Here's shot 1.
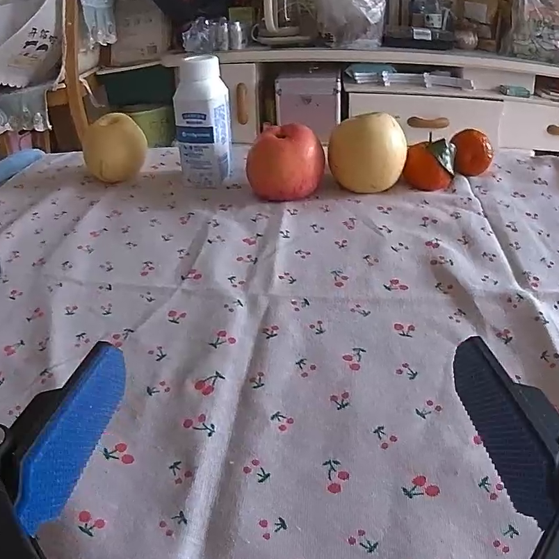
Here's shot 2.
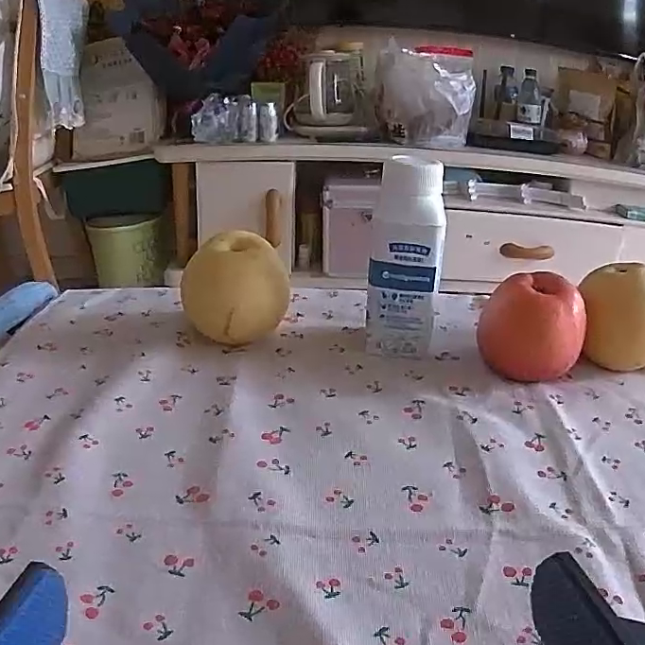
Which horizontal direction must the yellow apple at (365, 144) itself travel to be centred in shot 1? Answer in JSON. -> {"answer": "left"}
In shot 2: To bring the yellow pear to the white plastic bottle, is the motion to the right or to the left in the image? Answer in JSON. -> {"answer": "right"}
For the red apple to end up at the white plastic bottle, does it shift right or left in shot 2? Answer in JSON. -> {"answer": "left"}
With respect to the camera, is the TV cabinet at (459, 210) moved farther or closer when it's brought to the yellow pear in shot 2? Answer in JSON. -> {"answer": "closer"}
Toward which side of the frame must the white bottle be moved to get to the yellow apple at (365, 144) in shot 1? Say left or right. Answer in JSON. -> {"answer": "right"}
